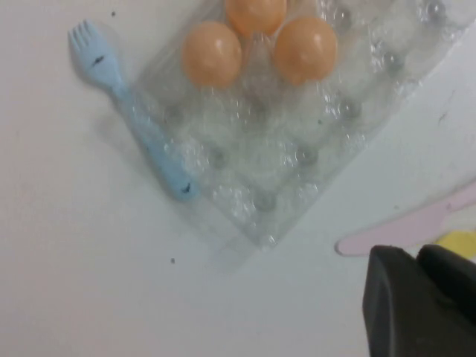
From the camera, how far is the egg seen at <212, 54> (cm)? 32.7 cm.
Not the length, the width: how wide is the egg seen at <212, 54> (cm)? 4.5 cm.
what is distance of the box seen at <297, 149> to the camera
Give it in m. 0.360 m.
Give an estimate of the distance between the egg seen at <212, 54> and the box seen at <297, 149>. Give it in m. 0.099 m.
